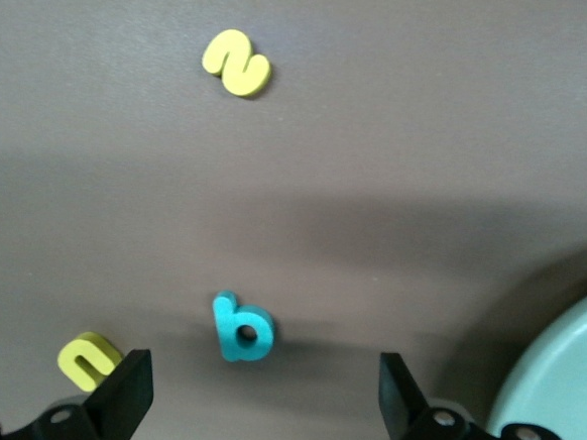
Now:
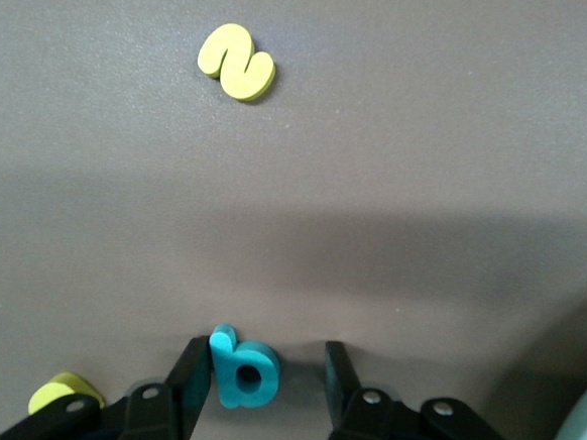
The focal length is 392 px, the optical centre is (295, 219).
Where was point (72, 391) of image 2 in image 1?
[95, 347]
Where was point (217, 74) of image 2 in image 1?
[219, 73]
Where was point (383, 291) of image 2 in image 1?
[363, 262]
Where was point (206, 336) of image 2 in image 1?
[210, 300]
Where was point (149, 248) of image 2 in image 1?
[161, 225]
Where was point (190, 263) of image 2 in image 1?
[196, 238]
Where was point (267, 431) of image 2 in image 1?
[263, 382]
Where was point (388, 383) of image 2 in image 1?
[367, 343]
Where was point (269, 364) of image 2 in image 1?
[265, 325]
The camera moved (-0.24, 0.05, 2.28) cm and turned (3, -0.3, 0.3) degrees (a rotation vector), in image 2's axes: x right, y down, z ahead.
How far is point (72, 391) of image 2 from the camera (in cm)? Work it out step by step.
Same point in image 1: (95, 347)
Lens distortion: small
Corrected for the turn = (95, 347) rotated by (-3, 0.3, -0.3) degrees = (95, 371)
Disparity in x = 95 - 72 = 23 px
Pixels from centre = 95 - 295 = -200 px
Depth = (focal length * move right - pixels from centre * move ahead) / disparity = (392 * (-0.24) - (-200) * 2.28) / 23 = (-94.08 - (-456)) / 23 = 361.92 / 23 = 15.7 cm
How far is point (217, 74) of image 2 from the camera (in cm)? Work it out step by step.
Same point in image 1: (219, 73)
Lens distortion: small
Corrected for the turn = (219, 73) rotated by (-3, 0.3, -0.3) degrees = (222, 96)
Disparity in y = 96 - 74 = 22 px
Pixels from centre = 96 - 219 = -123 px
Depth = (focal length * move down - pixels from centre * move ahead) / disparity = (392 * 0.05 - (-123) * 2.28) / 22 = (19.6 - (-280.44)) / 22 = 300.04 / 22 = 13.6 cm
